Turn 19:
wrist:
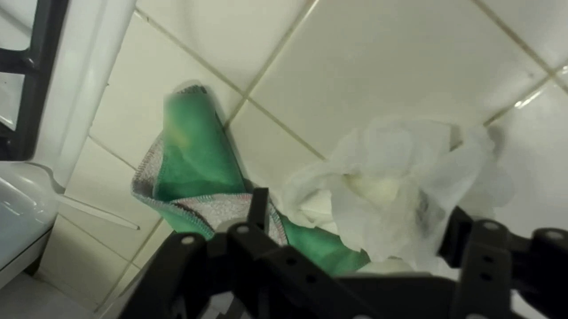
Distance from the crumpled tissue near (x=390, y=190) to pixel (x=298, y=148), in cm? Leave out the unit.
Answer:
6.2
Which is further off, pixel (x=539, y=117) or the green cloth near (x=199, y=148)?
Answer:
green cloth near (x=199, y=148)
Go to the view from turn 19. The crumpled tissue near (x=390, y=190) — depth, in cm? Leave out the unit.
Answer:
18.5
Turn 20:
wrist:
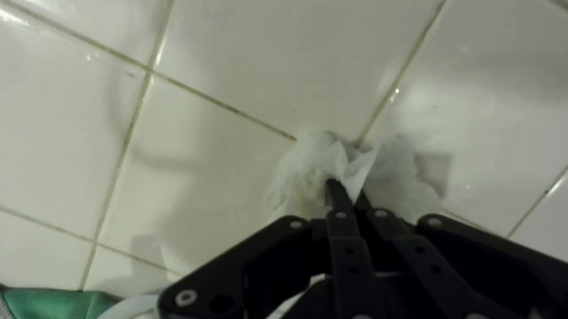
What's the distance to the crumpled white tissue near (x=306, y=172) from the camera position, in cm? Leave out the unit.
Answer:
16.9
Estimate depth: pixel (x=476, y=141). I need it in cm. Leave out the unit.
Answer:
17.3
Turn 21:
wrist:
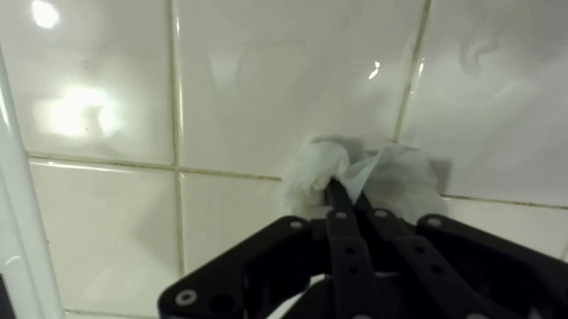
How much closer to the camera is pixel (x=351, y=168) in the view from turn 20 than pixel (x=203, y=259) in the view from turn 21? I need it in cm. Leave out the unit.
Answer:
3.8
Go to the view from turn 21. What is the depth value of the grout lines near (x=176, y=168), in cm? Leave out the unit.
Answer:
17.5
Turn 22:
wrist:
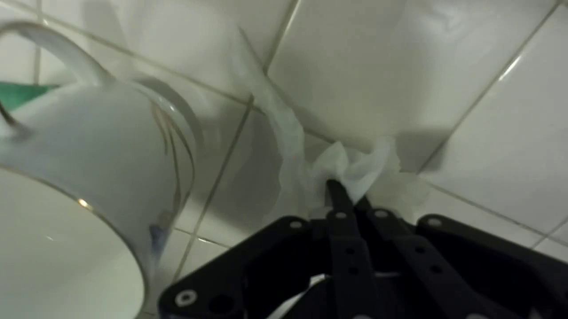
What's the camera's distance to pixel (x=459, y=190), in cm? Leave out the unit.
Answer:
20.7
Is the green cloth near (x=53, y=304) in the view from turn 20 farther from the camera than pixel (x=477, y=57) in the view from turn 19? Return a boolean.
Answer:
true
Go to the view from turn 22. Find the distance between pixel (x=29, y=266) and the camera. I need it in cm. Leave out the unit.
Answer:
11.5
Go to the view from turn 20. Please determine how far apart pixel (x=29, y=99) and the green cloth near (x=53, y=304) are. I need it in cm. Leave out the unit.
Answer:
12.7
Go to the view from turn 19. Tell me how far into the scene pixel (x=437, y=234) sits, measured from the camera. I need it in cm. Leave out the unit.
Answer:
14.4
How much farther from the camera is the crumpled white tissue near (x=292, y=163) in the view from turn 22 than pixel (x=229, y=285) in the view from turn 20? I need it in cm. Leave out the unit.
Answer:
8.4
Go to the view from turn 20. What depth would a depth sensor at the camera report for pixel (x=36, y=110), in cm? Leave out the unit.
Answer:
16.7
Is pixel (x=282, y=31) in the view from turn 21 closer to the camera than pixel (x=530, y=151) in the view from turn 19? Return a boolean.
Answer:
true
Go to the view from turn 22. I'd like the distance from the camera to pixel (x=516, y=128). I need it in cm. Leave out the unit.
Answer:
18.4
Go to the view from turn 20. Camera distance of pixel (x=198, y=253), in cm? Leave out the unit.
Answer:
20.0
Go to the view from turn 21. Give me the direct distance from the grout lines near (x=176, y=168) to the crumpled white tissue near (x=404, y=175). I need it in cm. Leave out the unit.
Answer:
11.9
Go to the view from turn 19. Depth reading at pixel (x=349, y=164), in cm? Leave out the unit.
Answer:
19.8
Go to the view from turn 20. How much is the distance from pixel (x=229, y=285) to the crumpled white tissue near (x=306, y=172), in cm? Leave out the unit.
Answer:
8.8
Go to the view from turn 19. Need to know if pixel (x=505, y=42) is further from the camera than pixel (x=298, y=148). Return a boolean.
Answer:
false
